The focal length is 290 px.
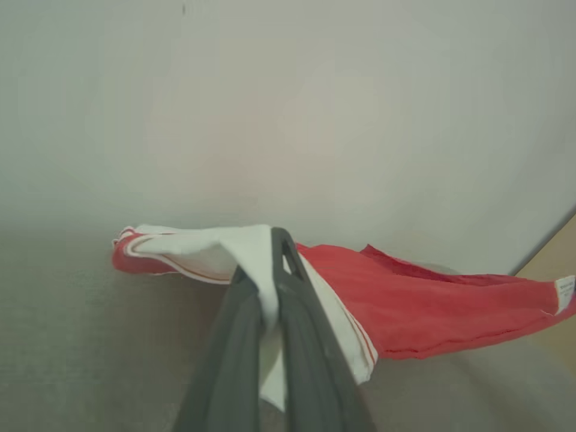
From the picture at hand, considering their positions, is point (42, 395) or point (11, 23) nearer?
point (42, 395)

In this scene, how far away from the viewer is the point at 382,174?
64.5cm

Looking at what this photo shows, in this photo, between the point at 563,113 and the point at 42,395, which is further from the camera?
the point at 563,113

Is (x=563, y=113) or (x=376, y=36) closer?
(x=376, y=36)

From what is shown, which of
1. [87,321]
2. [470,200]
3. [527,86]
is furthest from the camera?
[470,200]

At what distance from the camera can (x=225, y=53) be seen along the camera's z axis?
0.395m

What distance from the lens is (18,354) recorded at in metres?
0.178

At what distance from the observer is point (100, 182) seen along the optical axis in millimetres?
403

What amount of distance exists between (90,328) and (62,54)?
316 mm

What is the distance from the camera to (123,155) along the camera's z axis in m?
0.401

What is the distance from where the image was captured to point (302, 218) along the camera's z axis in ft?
2.009

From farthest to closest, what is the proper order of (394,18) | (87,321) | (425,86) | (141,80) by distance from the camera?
(425,86)
(394,18)
(141,80)
(87,321)

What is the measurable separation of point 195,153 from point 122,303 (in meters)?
0.261

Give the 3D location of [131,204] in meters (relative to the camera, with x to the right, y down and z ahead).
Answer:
(-0.247, -0.019, 0.440)

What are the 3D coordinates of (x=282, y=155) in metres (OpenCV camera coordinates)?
(-0.010, -0.106, 0.515)

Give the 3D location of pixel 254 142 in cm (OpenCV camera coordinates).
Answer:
(-5.5, -12.0, 48.0)

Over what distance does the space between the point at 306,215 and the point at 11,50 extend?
1.665 ft

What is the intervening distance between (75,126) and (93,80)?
6.5 cm

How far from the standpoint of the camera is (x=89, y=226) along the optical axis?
42.8cm

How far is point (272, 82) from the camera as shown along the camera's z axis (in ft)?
1.457

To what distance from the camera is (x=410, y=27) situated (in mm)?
492

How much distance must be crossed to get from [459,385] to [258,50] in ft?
1.669

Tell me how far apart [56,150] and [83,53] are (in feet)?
0.423
